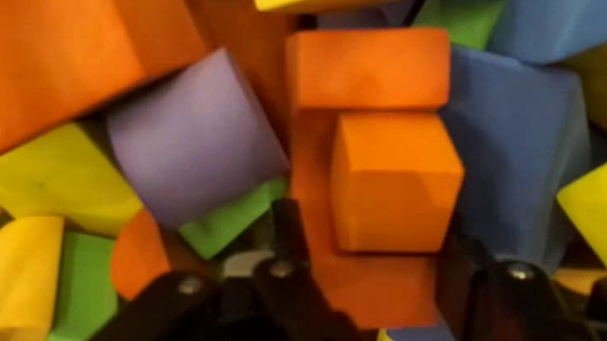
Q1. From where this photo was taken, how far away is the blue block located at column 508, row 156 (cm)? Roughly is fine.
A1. approx. 16 centimetres

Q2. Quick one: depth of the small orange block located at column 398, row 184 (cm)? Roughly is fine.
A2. approx. 14 centimetres

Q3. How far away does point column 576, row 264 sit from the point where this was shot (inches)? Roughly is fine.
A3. approx. 7 inches

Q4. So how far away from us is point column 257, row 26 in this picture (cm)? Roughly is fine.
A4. approx. 17 centimetres

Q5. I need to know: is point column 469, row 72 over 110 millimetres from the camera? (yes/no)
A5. yes

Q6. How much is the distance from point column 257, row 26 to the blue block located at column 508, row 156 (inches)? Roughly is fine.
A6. approx. 3 inches

